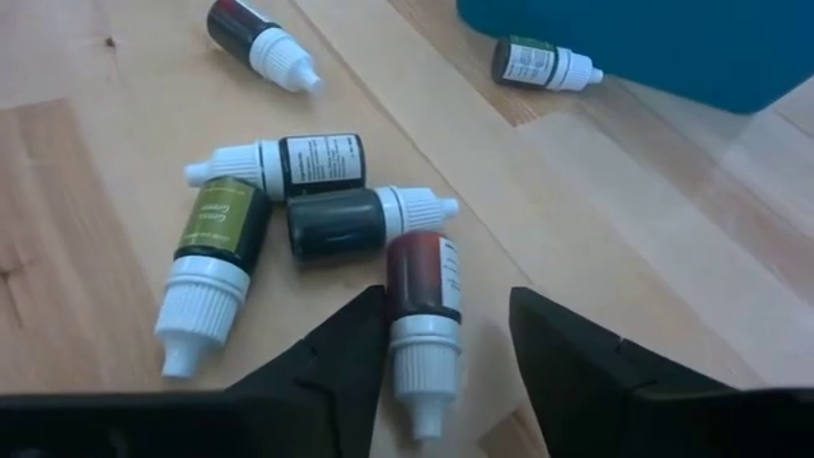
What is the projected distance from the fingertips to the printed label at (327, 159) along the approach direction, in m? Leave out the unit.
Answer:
0.016
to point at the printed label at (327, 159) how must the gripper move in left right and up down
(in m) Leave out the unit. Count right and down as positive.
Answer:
-0.032, -0.035
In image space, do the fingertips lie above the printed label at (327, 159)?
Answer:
no
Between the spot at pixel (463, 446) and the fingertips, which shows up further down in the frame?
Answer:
the spot at pixel (463, 446)
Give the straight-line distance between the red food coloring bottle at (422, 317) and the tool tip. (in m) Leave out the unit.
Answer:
0.019
